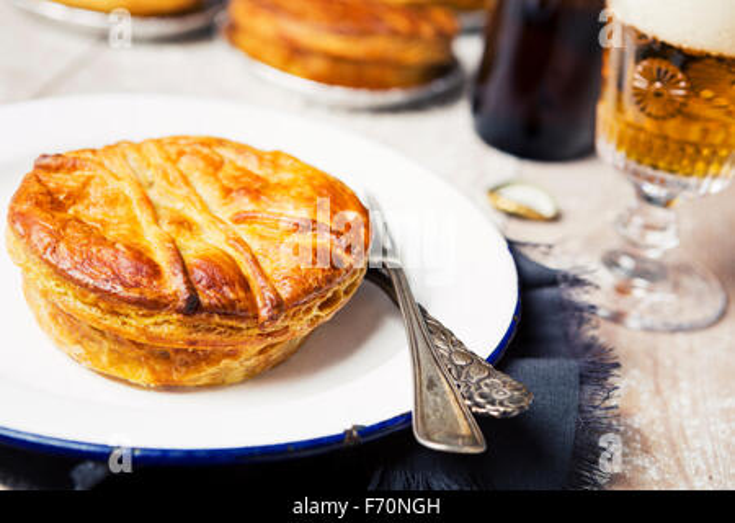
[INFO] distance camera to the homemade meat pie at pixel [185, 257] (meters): 0.42
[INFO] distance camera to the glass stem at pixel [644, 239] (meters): 0.57
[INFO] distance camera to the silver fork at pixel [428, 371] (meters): 0.42
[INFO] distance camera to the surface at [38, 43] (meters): 0.68
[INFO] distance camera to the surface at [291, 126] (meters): 0.57
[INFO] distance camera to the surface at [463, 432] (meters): 0.39
